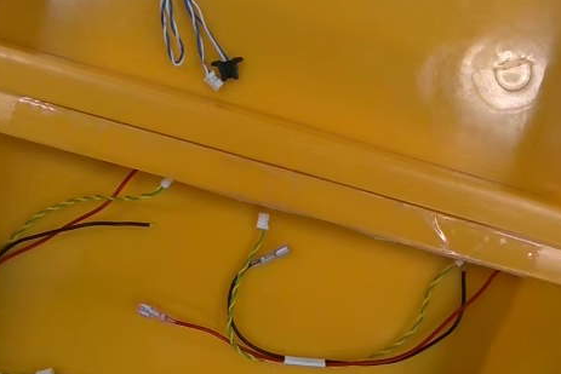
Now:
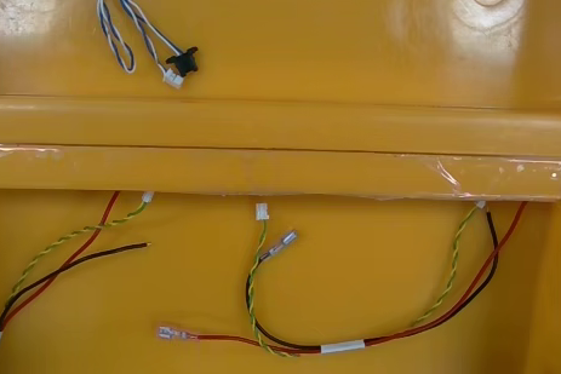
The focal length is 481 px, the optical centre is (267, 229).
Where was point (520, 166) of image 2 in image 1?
[503, 239]
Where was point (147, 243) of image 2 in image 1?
[150, 224]
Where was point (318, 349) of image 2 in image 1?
[281, 358]
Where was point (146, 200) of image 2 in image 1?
[163, 185]
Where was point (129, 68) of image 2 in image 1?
[176, 60]
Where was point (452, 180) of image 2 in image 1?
[442, 237]
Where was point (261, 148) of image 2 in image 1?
[284, 167]
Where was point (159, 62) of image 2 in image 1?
[204, 62]
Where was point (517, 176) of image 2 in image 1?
[499, 247]
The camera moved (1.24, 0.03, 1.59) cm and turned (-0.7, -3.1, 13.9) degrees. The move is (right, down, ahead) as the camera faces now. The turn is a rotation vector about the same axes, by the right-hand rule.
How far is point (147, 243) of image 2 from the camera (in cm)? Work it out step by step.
Same point in image 1: (150, 224)
Lens distortion: small
Without the rotation = (150, 224) rotated by (0.7, 3.1, -13.9) degrees = (178, 243)
Disparity in x = 178 - 147 = 31 px
Pixels from centre = 178 - 267 = -89 px
Depth = (focal length × move right - pixels from centre × move ahead) / disparity = (481 × 1.24 - (-89) × 1.59) / 31 = (596.44 - (-141.51)) / 31 = 737.95 / 31 = 23.8 cm
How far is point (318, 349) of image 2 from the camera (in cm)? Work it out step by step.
Same point in image 1: (281, 358)
Lens distortion: small
Without the rotation = (281, 358) rotated by (0.7, 3.1, -13.9) degrees = (337, 342)
Disparity in x = 337 - 318 = 19 px
Pixels from centre = 337 - 267 = 70 px
Depth = (focal length × move right - pixels from centre × move ahead) / disparity = (481 × 1.24 - 70 × 1.59) / 19 = (596.44 - 111.3) / 19 = 485.14 / 19 = 25.5 cm
